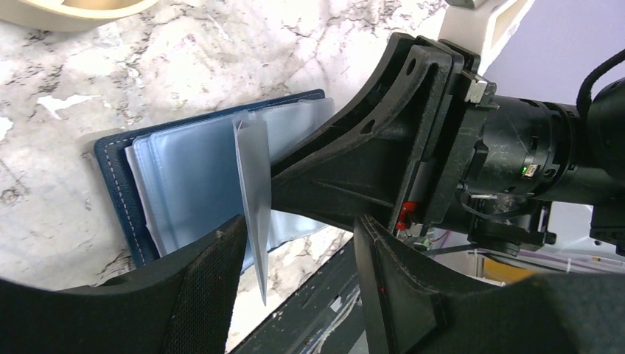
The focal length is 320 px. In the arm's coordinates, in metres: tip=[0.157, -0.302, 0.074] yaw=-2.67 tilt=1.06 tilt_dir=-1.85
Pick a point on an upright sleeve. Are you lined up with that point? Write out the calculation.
Upright sleeve: pixel (254, 184)
Where the gripper would land if lowered vertically: (261, 210)
Error right in the picture: about -0.007 m
Error up in the picture: about 0.015 m
Picture right, in the arm's axes = (cos(yaw), sin(yaw)) = (cos(-2.67), sin(-2.67)) = (-0.891, -0.454)
Picture up, in the arm's axes = (-sin(yaw), cos(yaw)) = (0.454, -0.891)
Move = error right * picture right + error up * picture up = -0.007 * (-0.891, -0.454) + 0.015 * (0.454, -0.891) = (0.013, -0.010) m
Target = tip + move = (0.157, -0.302) + (0.013, -0.010) = (0.170, -0.312) m
Length of the move = sqrt(0.013^2 + (-0.010)^2) = 0.016 m
Lined up (within 0.02 m)? 0.016 < 0.02, so yes
